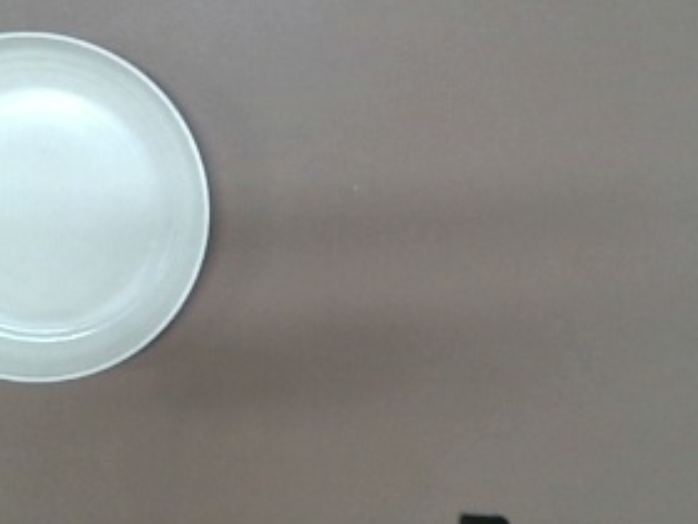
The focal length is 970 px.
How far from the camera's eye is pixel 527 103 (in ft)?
1.842

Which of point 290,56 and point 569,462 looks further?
point 569,462

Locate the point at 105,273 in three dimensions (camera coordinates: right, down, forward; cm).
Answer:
(-14.1, 0.6, 55.0)

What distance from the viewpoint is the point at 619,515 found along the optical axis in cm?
62.2

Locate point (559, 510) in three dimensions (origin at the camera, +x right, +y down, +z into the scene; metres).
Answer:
(0.126, 0.150, 0.617)

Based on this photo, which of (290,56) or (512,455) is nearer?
(290,56)

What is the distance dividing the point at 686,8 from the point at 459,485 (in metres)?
0.309

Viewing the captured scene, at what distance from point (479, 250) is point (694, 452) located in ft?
0.604

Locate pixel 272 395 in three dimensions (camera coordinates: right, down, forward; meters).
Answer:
(-0.046, 0.079, 0.583)

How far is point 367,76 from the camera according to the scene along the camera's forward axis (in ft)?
1.797

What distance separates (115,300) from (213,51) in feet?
0.505

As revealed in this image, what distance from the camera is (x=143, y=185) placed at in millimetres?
542

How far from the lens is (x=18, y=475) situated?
57.6 cm

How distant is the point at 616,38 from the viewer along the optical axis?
1.835 feet

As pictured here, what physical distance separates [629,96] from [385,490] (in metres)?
0.274

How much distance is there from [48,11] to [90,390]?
223 millimetres

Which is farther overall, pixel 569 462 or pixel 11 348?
pixel 569 462

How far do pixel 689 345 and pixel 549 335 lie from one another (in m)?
0.085

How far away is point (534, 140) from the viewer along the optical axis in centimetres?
56.7

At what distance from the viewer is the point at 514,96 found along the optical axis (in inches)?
22.04

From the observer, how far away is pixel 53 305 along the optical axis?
1.806 ft
